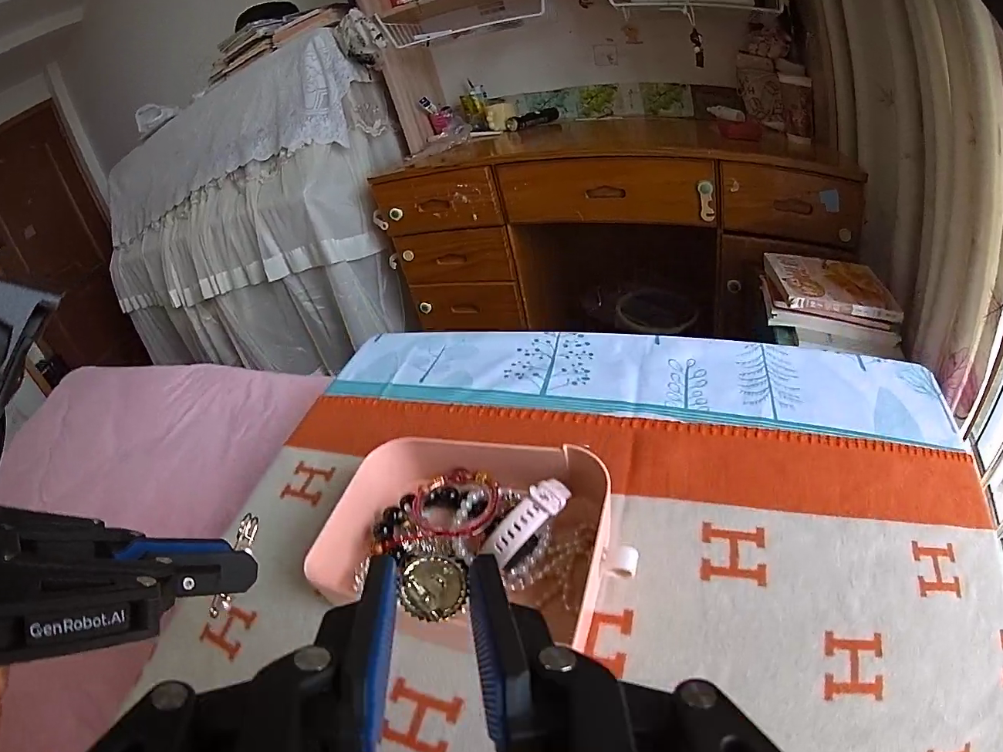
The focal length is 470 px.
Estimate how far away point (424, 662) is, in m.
0.265
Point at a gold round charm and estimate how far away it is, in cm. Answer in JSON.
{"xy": [431, 583], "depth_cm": 12.4}
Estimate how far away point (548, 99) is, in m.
1.130
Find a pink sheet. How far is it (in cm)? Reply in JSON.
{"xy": [174, 444], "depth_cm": 78.4}
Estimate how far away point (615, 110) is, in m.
1.072
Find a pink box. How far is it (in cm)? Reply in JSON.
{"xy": [401, 465], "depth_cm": 35.8}
